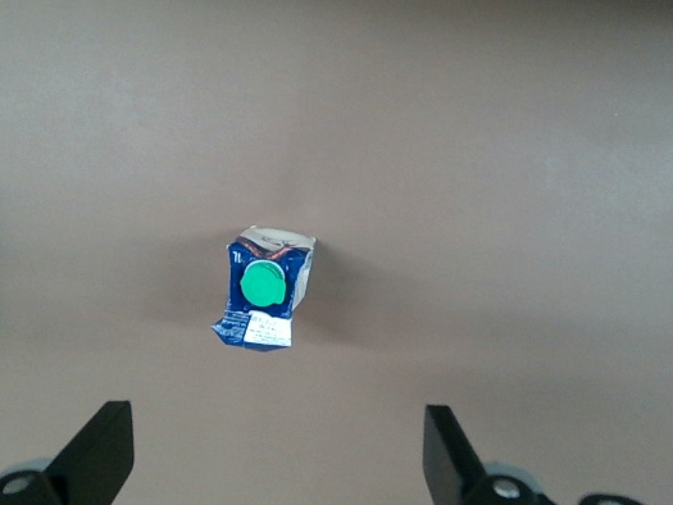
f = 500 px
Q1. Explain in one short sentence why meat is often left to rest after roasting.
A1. Resting lets the juices settle back into the meat, so less runs out when it is carved.

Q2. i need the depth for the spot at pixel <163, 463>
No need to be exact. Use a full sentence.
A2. The range from the camera to the spot at pixel <163, 463> is 591 mm.

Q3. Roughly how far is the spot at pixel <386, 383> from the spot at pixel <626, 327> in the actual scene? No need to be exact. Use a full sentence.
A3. The spot at pixel <626, 327> lies at a distance from the spot at pixel <386, 383> of about 280 mm.

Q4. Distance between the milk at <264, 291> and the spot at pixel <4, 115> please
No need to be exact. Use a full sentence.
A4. The 3D distance between the milk at <264, 291> and the spot at pixel <4, 115> comes to 410 mm.

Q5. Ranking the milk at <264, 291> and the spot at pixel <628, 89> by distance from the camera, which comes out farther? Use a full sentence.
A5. Seen from the camera, of the milk at <264, 291> and the spot at pixel <628, 89> the further one is the spot at pixel <628, 89>.

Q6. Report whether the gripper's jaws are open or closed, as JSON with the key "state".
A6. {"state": "open"}

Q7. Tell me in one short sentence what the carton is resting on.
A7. The carton is on a plain, light greyish-beige surface.

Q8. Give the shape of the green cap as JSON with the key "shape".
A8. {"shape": "round"}

